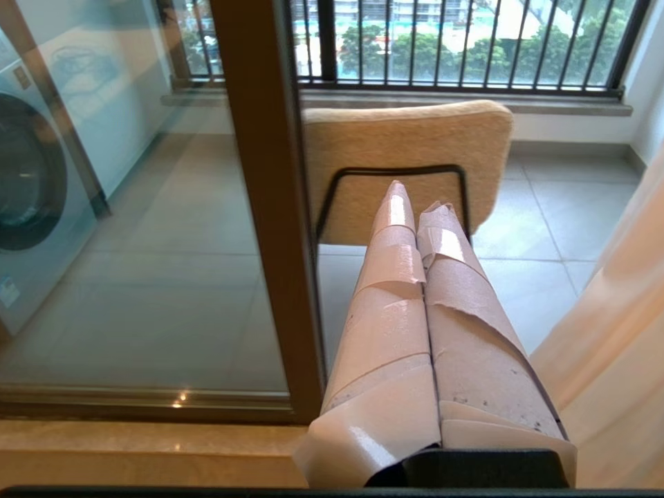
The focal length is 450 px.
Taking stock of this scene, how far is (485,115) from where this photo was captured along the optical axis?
38.55 inches

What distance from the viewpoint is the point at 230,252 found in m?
0.84

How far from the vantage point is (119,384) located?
1.18 meters

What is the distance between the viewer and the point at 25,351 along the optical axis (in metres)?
1.11

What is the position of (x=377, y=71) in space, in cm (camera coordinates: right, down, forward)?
(22.9, -88.3, 223.8)

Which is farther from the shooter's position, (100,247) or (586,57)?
(586,57)

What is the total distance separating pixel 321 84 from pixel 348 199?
136.2 centimetres

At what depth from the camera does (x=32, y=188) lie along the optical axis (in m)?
0.79

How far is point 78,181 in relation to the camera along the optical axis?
0.77m

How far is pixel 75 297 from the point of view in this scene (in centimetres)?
96.6

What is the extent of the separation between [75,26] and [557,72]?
2.16 metres

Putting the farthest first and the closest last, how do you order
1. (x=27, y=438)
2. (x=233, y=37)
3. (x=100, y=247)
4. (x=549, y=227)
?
(x=549, y=227), (x=27, y=438), (x=100, y=247), (x=233, y=37)

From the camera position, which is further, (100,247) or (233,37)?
(100,247)

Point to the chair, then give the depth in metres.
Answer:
(410, 159), 1.040 metres

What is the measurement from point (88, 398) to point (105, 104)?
0.86m

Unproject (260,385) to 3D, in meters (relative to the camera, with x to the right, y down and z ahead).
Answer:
(-0.175, 0.340, 1.134)

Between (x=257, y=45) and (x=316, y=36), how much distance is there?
174.6 cm

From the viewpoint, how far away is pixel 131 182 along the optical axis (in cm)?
75.8
